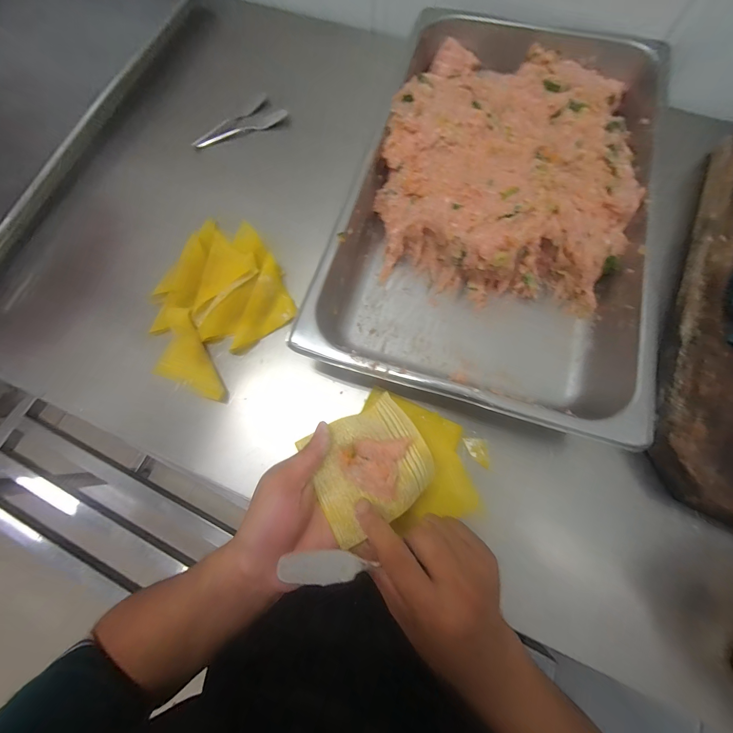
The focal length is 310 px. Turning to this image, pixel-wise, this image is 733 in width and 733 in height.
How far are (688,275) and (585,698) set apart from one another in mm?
632

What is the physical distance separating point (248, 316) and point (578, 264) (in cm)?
35.6

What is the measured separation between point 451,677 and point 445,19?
71.1 cm

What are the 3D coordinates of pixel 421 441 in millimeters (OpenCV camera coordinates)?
(47, 65, 270)

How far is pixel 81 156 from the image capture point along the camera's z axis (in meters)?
0.426

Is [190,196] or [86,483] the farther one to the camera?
[86,483]

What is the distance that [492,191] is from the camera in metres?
0.331

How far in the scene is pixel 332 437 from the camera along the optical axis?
0.267m

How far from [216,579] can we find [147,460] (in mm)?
1017

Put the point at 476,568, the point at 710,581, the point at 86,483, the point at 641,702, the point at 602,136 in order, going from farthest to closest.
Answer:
the point at 86,483 → the point at 641,702 → the point at 602,136 → the point at 710,581 → the point at 476,568

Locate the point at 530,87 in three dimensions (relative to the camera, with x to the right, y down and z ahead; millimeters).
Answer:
(198, -338, 377)

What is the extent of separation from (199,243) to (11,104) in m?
0.395

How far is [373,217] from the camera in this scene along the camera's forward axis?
0.380m

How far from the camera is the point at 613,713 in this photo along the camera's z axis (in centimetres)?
45.3

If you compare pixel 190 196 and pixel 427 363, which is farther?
pixel 190 196

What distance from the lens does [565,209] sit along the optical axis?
0.312m

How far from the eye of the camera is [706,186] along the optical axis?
0.389m

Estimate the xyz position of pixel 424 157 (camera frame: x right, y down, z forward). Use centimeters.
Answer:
(6.5, -23.5, 35.1)

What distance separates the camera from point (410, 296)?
36.9 cm

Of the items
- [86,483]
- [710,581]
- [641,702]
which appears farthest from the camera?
[86,483]

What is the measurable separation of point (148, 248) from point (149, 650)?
23.36 inches

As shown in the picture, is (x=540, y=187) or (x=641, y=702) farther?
(x=641, y=702)

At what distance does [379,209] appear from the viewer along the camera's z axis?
374 mm
